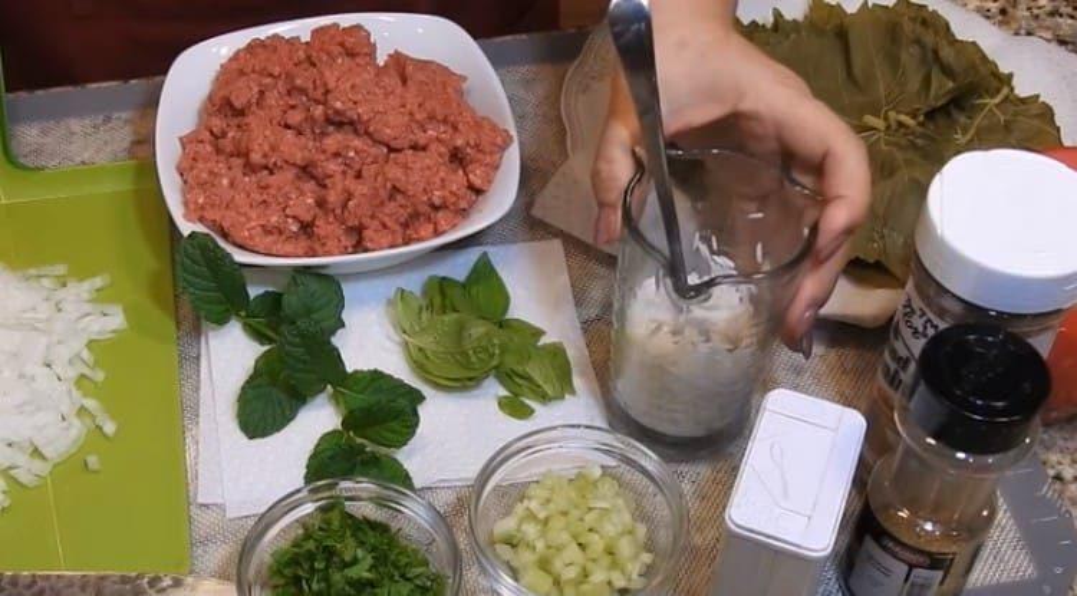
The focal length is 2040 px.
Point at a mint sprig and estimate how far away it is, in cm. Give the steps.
Position in the image: (306, 362)
Endpoints: (185, 239), (409, 486)
Size in the image = sqrt((409 - 185)^2 + (486 - 239)^2) = 333 px
True size: about 16.0 cm
Depth = focal length * true size / size in the image = 2040 * 16.0 / 333 = 98.0 cm
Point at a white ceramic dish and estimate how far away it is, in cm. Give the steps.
Position in the image: (388, 39)
Endpoints: (158, 122), (514, 122)
Size in the image = 514 - 158 = 356 px
True size: about 19.1 cm
Depth = focal length * true size / size in the image = 2040 * 19.1 / 356 = 109.4 cm
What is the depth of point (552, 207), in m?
1.077
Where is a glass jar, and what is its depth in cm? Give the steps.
Position in the image: (717, 325)
Endpoints: (659, 451), (746, 155)
Size in the image = sqrt((746 - 659)^2 + (451 - 155)^2) = 309 px
True size: about 14.4 cm
Depth = focal length * true size / size in the image = 2040 * 14.4 / 309 = 95.1 cm
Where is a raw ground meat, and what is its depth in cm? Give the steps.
Position in the image: (336, 148)
Endpoints: (184, 151), (509, 142)
Size in the image = sqrt((509 - 184)^2 + (151 - 142)^2) = 325 px
True size: about 16.7 cm
Depth = focal length * true size / size in the image = 2040 * 16.7 / 325 = 104.8 cm
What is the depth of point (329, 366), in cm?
97.5
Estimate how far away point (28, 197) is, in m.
1.088
